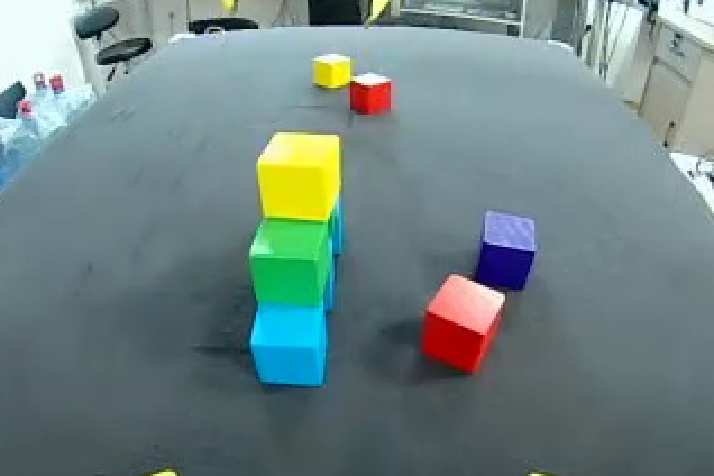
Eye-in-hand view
Operator: Picture a shutter sliding down over the image from the top. Which gets covered first: the blue cube at <290, 333> or the green cube at <290, 259>?
Robot: the green cube
Operator: If the robot turned its wrist camera as little as possible so that the purple cube at <510, 236> ended up dead centre, would it turn right or left?
Robot: right
Operator: Where should a robot be, right or left of the purple cube at <510, 236>, to pull it away from the side edge of the picture it's nearest?
Robot: left
Operator: Which way could the red cube at <465, 310> slide in the image and risk hitting the green cube at <290, 259>, left or right?
Robot: left
Operator: Measuring in pixels up from the bottom edge of the photo, is the green cube at <290, 259> at a lesser height than the yellow cube at <299, 165>?
Robot: yes
